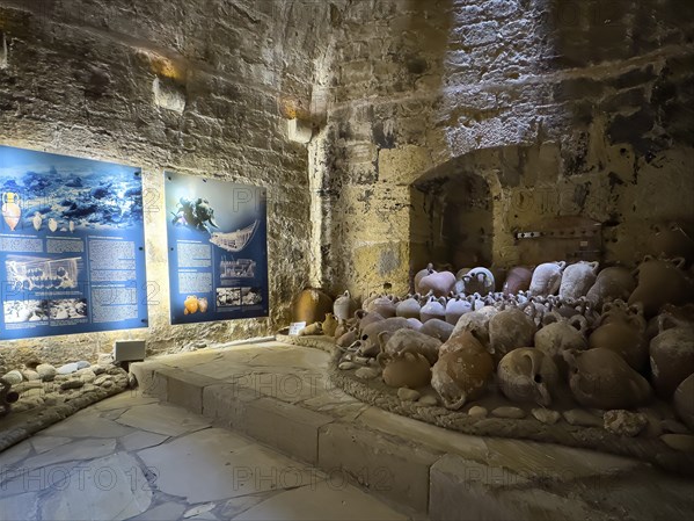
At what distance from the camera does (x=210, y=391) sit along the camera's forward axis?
2518 millimetres

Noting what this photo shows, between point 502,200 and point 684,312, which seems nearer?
point 684,312

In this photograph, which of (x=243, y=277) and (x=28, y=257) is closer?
(x=28, y=257)

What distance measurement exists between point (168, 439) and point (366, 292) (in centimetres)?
282

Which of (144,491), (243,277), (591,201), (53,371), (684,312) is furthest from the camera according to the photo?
(243,277)

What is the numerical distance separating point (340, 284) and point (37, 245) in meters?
3.08

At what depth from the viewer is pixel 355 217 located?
4.67 metres

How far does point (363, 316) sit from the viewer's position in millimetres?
3686

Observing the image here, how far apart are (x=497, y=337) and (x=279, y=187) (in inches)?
131

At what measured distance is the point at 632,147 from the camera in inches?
134

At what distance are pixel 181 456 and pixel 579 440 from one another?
6.49 ft

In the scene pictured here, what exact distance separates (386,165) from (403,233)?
2.86 ft

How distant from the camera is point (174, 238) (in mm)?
3739

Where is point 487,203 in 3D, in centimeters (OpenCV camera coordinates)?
(191, -77, 499)

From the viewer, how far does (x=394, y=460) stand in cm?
160

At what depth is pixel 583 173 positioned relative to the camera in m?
3.63

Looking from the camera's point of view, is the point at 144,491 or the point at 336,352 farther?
the point at 336,352

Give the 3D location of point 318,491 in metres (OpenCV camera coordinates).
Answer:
(-0.13, 1.06, 1.68)

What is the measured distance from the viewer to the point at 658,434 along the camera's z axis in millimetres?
1574

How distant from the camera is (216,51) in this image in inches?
161

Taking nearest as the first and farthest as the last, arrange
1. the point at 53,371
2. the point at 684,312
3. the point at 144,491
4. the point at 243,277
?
the point at 144,491
the point at 684,312
the point at 53,371
the point at 243,277

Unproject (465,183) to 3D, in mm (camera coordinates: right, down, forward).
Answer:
(1597, -1034, 4956)

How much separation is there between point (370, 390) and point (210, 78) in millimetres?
3724
